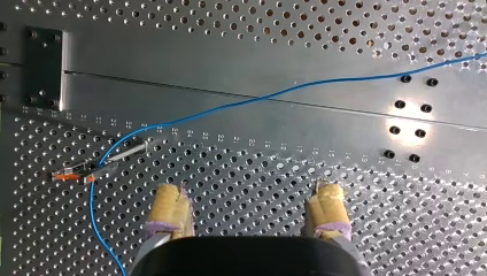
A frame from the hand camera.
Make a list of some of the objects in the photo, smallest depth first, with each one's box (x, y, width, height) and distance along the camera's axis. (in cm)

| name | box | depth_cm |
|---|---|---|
| black bolt | [420, 103, 13, 10] | 40.6 |
| black bolt | [28, 30, 10, 9] | 42.7 |
| black metal bracket | [24, 28, 41, 82] | 43.4 |

